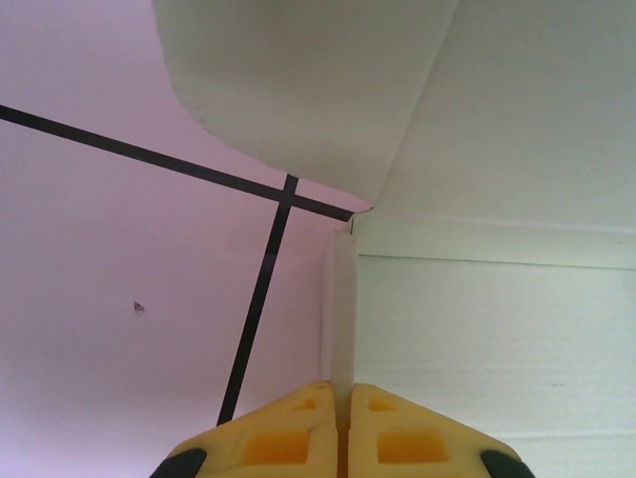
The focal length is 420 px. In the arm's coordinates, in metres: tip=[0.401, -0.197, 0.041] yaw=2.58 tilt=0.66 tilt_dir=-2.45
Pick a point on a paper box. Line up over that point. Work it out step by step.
Paper box: at (496, 294)
Going straight down, the gripper lands at: (313, 383)
Offset right in the picture ≈ 0.060 m
Offset up in the picture ≈ 0.028 m
Picture right, in the arm's axes = (cos(yaw), sin(yaw)) = (cos(2.58), sin(2.58)) = (-0.846, 0.533)
Picture up, in the arm's axes = (-sin(yaw), cos(yaw)) = (-0.533, -0.846)
Move = offset right × picture right + offset up × picture up = 0.060 × (-0.846, 0.533) + 0.028 × (-0.533, -0.846) = (-0.066, 0.008) m
Target = tip + move = (0.401, -0.197) + (-0.066, 0.008) = (0.335, -0.189) m
Distance to move = √((-0.066)² + 0.008²) = 0.066 m
Lined up to begin with (within 0.02 m)? 0.066 ≥ 0.02, so no
